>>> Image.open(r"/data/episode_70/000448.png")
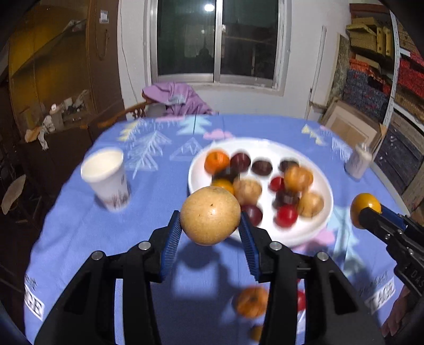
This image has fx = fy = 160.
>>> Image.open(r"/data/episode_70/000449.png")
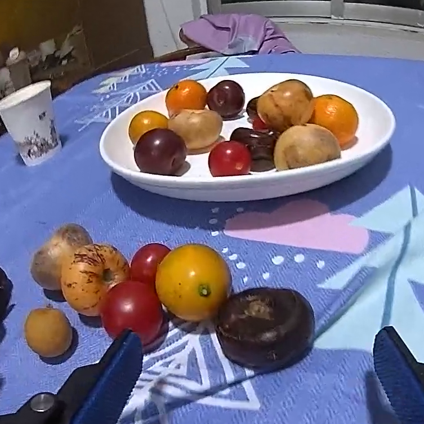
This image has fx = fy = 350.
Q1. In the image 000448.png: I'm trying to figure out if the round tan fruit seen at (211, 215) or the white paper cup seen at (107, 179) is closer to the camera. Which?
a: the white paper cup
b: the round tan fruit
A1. b: the round tan fruit

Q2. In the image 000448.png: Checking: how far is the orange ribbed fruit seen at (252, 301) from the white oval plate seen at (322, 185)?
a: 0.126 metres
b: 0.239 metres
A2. b: 0.239 metres

